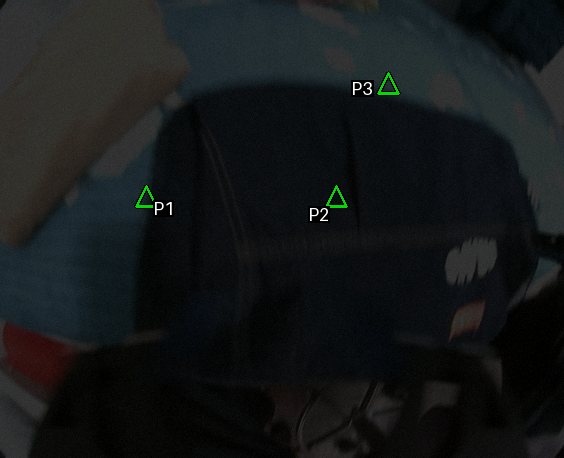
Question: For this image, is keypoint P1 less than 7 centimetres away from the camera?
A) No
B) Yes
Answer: A

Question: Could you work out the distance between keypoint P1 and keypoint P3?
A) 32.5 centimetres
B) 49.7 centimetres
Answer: A

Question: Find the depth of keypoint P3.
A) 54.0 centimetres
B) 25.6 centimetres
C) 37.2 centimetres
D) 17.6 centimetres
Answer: B

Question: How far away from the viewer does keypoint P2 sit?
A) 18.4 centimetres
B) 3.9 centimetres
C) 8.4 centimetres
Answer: A

